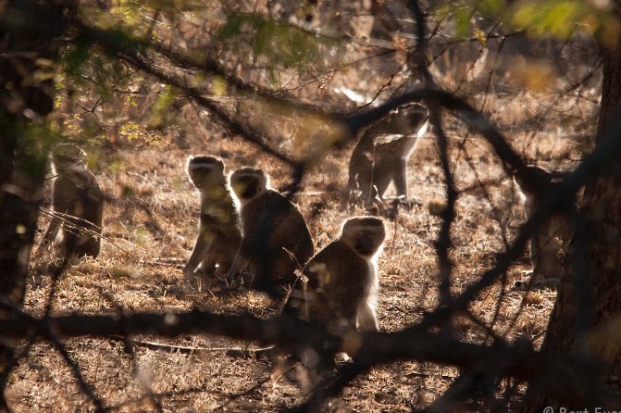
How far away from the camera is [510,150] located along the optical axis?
497 cm

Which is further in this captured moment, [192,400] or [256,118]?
[192,400]

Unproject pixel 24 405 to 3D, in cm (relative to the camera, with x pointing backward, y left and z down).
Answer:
(-1038, 185, 128)

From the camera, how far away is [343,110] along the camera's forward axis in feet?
26.5

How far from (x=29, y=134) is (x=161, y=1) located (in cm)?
90

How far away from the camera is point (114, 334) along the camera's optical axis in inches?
164

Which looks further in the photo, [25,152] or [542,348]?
[542,348]

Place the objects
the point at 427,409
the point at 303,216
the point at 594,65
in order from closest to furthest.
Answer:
the point at 427,409
the point at 594,65
the point at 303,216

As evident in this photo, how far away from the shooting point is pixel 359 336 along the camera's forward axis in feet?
13.4

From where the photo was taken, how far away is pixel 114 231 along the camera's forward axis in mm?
17956

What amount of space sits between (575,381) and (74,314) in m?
1.29

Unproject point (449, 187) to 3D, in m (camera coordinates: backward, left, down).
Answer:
(-5.32, -0.46, -0.06)

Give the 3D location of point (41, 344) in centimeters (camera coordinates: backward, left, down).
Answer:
(-1177, 197, 101)

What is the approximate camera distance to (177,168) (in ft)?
69.8

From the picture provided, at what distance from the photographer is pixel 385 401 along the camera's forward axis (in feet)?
37.1

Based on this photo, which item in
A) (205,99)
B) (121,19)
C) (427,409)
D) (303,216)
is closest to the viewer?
(427,409)

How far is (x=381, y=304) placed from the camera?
1557 cm

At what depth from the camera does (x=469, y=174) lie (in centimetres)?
2334

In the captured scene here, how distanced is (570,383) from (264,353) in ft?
27.8

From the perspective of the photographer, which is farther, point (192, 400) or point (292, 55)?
point (192, 400)

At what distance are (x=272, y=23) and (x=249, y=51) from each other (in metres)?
1.02

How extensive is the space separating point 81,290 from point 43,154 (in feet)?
27.0

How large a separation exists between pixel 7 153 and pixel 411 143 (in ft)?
62.9
